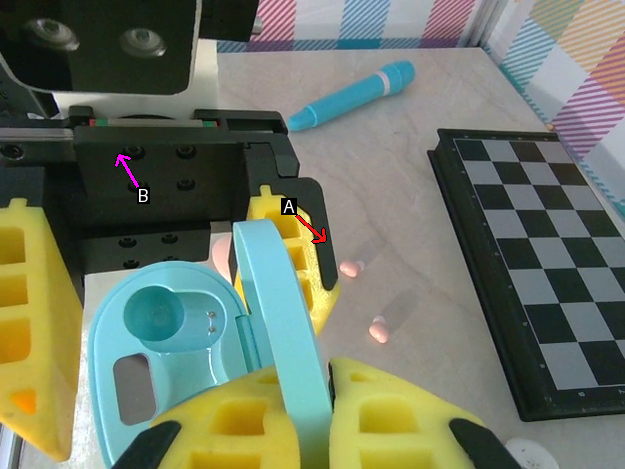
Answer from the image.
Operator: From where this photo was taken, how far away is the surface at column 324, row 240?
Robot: The surface at column 324, row 240 lies at roughly 0.128 m from the camera.
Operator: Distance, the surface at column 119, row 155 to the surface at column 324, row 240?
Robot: From the surface at column 119, row 155 to the surface at column 324, row 240 it is 0.072 m.
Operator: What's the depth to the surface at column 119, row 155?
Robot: Looking through the camera, the surface at column 119, row 155 is about 0.124 m away.
